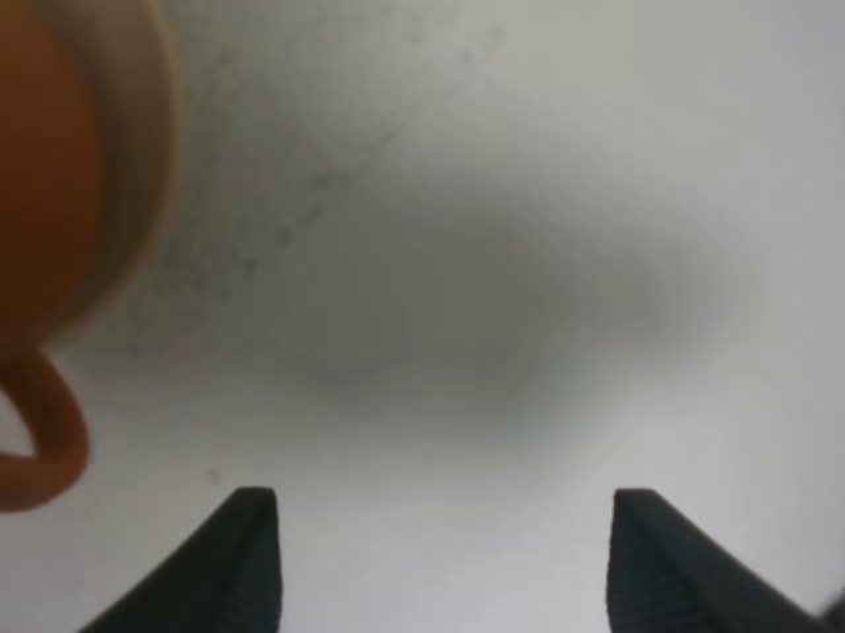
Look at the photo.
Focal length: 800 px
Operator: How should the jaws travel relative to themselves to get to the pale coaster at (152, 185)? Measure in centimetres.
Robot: 6.6 to the left / 3.2 up / 8.1 forward
